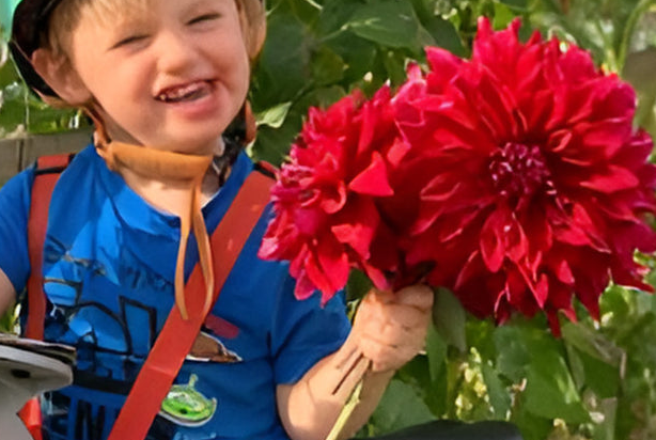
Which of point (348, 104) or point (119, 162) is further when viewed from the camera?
point (119, 162)

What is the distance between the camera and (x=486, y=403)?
214cm

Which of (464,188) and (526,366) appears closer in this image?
(464,188)

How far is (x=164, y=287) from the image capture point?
76.2 inches

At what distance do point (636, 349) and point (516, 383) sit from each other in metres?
0.13

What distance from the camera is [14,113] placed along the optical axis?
2122 mm

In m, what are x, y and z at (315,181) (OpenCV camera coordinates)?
(-0.01, -0.03, 1.64)

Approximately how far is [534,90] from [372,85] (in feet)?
1.70

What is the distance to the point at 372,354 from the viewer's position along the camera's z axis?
1.75m

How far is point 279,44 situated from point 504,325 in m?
0.38

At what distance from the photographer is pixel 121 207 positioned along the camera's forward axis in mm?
1952

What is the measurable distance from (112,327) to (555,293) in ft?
1.60

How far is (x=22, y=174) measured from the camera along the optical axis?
2003 millimetres

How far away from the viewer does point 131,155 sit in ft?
6.31

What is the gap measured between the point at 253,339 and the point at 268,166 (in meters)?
0.19

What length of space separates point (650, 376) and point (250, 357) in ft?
1.51

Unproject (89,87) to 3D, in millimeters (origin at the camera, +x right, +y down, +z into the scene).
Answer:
(-229, -128, 1911)

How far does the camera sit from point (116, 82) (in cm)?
188

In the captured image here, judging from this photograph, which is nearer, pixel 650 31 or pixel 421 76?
pixel 421 76

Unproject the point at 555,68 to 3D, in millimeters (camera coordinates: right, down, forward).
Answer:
(183, -122, 1633)

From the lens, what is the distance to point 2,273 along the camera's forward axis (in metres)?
1.95
